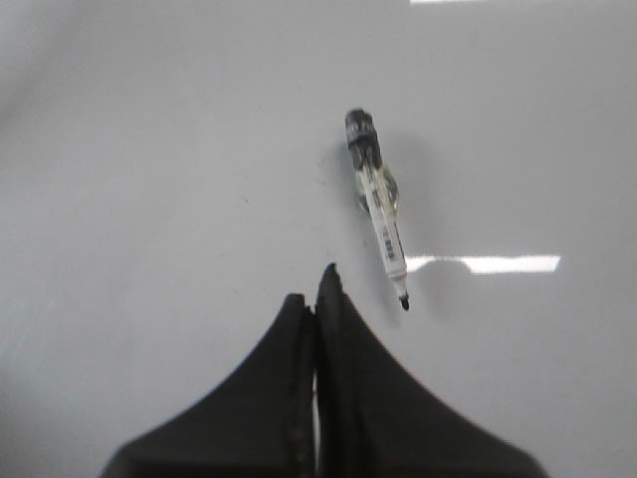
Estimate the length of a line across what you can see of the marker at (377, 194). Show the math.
Real span ~ 13.8 cm
Edge pixels: (359, 109), (403, 308)
Span in the image = sqrt((403 - 359)**2 + (308 - 109)**2) = 204 px
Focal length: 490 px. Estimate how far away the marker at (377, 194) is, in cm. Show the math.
Depth = focal length * real span / span in the image = 490 * 13.8 / 204 = 33.1 cm
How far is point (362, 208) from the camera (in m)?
0.352
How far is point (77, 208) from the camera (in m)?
0.370
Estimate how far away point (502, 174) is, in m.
0.353
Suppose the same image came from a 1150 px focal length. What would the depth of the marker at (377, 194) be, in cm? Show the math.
Depth = focal length * real span / span in the image = 1150 * 13.8 / 204 = 77.8 cm
